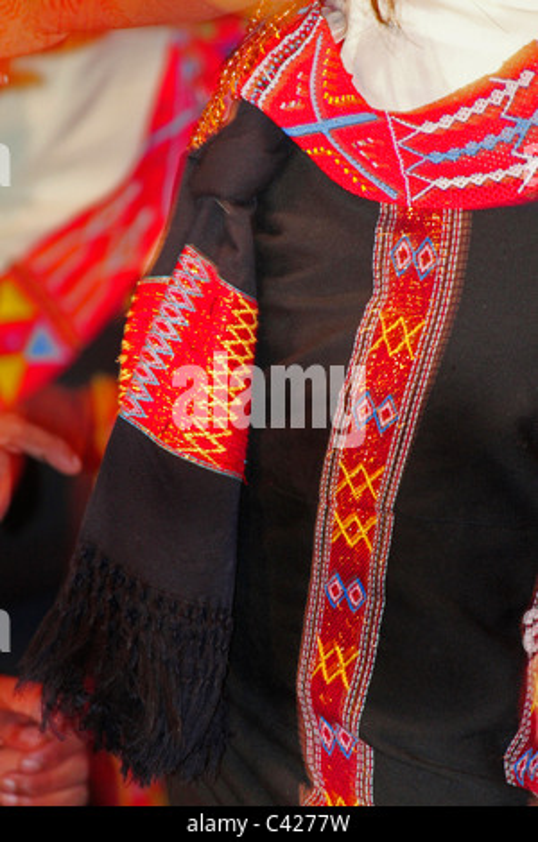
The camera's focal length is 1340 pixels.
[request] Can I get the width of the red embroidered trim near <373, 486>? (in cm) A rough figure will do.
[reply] 5
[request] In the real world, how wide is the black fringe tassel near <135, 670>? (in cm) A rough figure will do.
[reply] 15
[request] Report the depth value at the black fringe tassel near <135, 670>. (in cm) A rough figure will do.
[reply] 98
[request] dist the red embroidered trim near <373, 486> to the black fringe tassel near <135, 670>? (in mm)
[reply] 224
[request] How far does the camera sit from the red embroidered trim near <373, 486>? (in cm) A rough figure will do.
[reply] 93
